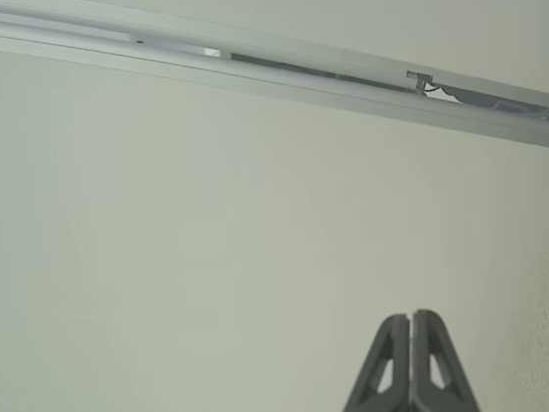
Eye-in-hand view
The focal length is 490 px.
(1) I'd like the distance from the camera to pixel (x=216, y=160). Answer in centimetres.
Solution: approx. 77.7 centimetres
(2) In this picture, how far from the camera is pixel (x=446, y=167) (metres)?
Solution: approx. 0.691 metres
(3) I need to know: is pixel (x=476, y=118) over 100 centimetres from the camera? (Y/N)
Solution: N
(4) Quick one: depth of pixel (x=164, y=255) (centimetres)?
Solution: approx. 85.8 centimetres
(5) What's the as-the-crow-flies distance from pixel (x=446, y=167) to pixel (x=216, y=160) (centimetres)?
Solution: approx. 33.4 centimetres
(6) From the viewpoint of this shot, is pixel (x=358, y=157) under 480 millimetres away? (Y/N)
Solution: N
